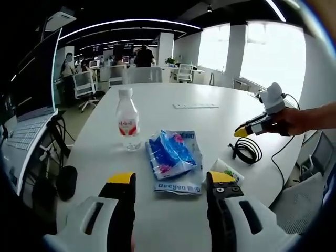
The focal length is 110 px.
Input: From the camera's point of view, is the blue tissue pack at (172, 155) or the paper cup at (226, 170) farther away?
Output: the blue tissue pack
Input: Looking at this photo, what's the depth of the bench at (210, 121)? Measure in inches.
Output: 19.1in
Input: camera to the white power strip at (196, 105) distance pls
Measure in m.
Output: 0.622m
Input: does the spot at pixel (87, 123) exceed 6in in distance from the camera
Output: yes
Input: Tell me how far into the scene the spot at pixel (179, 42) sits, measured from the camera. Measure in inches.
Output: 213.6in
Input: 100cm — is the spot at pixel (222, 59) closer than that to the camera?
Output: no
